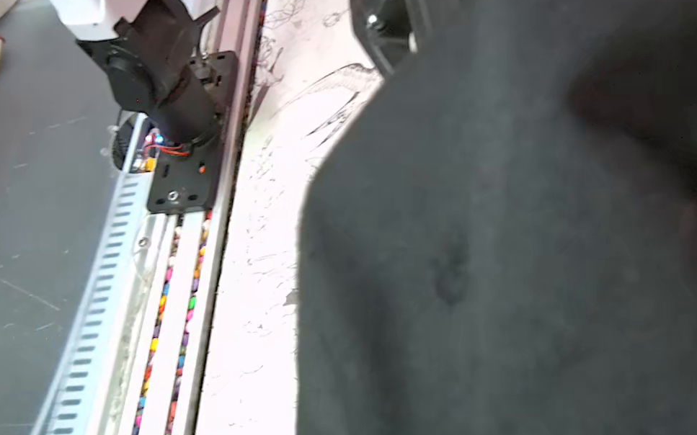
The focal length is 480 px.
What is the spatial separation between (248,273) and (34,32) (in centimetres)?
52.8

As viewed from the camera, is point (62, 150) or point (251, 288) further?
point (62, 150)

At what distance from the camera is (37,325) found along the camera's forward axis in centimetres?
48.9

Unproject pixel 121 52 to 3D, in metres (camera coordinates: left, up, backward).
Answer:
(0.184, 0.125, -0.423)

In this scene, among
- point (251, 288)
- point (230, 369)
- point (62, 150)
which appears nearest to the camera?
point (230, 369)

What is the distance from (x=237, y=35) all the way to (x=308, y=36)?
0.095 m

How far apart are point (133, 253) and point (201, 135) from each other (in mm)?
131

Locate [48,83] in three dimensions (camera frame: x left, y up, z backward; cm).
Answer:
(38.1, 15.9, -66.8)

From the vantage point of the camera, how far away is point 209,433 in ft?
1.293

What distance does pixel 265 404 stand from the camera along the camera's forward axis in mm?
392

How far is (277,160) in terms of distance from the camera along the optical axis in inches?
20.18

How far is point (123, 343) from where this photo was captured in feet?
1.490

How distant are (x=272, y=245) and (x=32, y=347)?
0.791ft

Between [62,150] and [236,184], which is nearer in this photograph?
[236,184]

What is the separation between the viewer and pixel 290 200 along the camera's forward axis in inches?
19.01

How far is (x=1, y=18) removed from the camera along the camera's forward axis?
0.771 meters

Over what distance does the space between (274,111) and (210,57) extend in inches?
4.73

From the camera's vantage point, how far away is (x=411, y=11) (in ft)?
0.511

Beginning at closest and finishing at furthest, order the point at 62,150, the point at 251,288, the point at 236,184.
the point at 251,288
the point at 236,184
the point at 62,150

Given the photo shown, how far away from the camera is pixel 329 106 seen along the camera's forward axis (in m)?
0.529

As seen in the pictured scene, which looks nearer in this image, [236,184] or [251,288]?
[251,288]

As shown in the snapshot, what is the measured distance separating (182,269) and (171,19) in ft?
0.688

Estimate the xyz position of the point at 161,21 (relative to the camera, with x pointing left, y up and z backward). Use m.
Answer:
(0.158, 0.155, -0.440)
